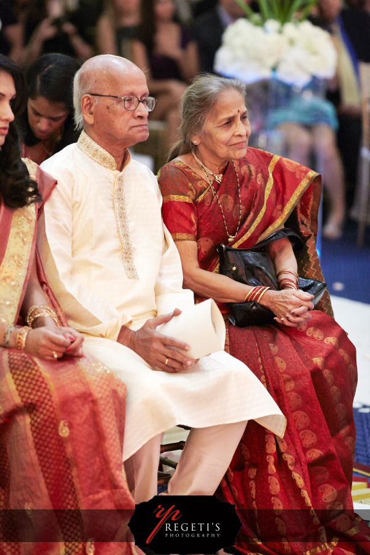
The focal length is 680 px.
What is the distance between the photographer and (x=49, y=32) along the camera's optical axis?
7.74 metres

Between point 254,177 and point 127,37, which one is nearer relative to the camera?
point 254,177

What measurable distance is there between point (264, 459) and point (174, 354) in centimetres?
59

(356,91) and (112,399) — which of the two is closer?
(112,399)

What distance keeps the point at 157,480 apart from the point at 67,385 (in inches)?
26.7

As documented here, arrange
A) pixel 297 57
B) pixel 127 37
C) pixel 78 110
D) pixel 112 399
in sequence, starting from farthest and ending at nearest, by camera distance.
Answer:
pixel 127 37 > pixel 297 57 > pixel 78 110 > pixel 112 399

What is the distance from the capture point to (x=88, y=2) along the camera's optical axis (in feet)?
25.9

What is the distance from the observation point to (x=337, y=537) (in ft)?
8.56

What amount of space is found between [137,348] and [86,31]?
6.30m

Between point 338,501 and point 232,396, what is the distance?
2.13 ft

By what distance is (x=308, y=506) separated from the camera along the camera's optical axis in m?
2.56

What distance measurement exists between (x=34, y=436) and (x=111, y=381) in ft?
0.97

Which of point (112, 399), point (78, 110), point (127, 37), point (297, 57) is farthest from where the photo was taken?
point (127, 37)

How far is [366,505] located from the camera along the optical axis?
9.46ft

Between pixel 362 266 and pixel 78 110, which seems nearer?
pixel 78 110

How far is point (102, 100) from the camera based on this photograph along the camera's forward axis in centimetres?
276

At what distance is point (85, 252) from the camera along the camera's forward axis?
2699 mm

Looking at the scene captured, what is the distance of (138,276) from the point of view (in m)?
2.74

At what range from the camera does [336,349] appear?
9.52 ft

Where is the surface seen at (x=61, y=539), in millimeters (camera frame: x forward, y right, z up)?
(2121, -386, -820)

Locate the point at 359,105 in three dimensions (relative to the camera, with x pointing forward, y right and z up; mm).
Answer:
(8938, 2294, 2269)

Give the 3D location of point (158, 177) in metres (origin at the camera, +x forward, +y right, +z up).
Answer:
(3.09, -0.12, 0.45)

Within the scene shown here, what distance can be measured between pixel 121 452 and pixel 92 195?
1.06m
